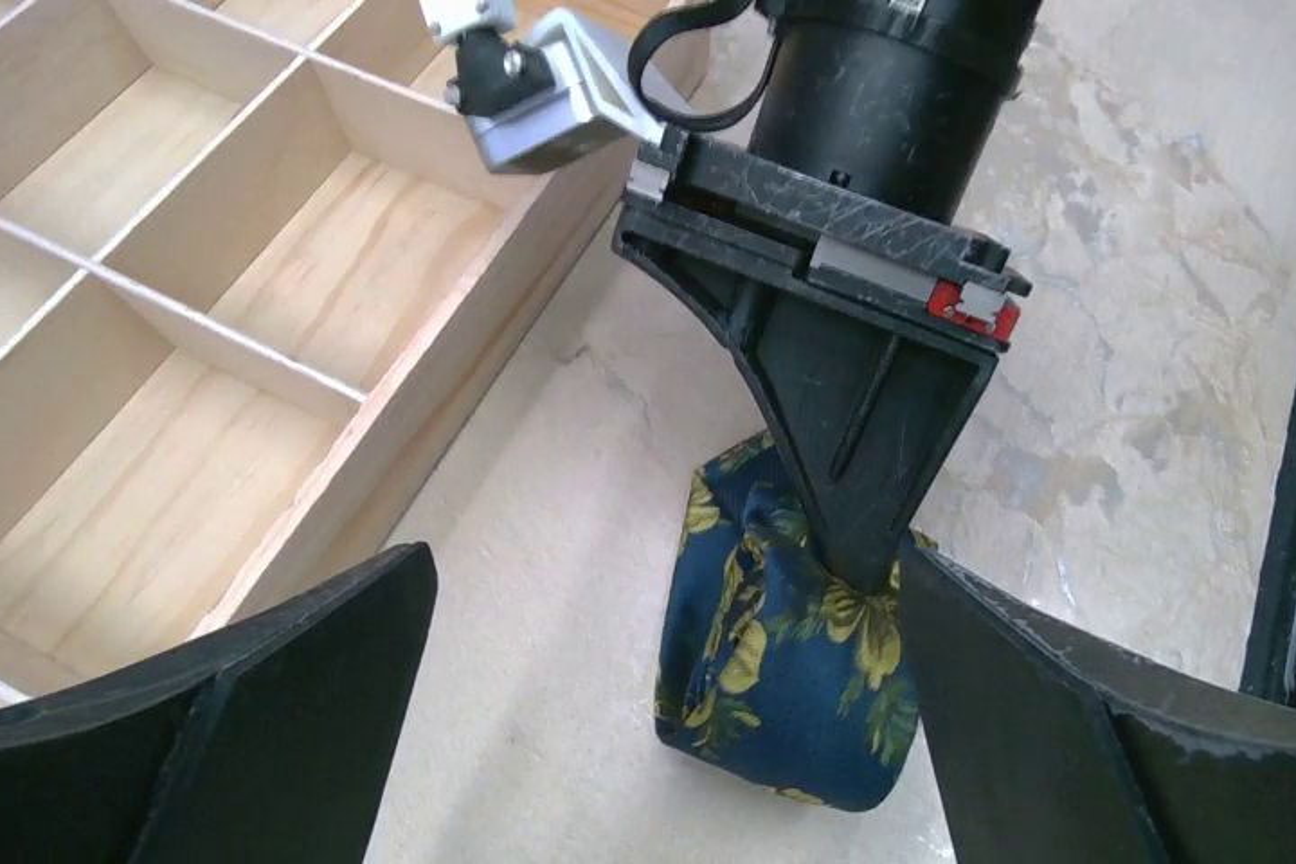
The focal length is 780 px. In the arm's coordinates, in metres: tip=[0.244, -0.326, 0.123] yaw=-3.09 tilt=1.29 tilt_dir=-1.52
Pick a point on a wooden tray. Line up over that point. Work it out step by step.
Wooden tray: pixel (243, 270)
Where the gripper would land: (677, 656)
Gap right in the picture ≈ -0.172 m
Gap up in the picture ≈ 0.147 m
Picture right, in the arm's axes = (cos(yaw), sin(yaw)) = (cos(-3.09), sin(-3.09)) = (-0.999, -0.052)
Picture up, in the arm's axes = (-sin(yaw), cos(yaw)) = (0.052, -0.999)
Move = gap right × picture right + gap up × picture up = -0.172 × (-0.999, -0.052) + 0.147 × (0.052, -0.999) = (0.179, -0.138) m
Goal = tip + move = (0.244, -0.326) + (0.179, -0.138) = (0.423, -0.464) m
Distance to move = √(0.179² + (-0.138)²) = 0.226 m
Lined up before the move (within 0.02 m)? 0.226 ≥ 0.02, so no
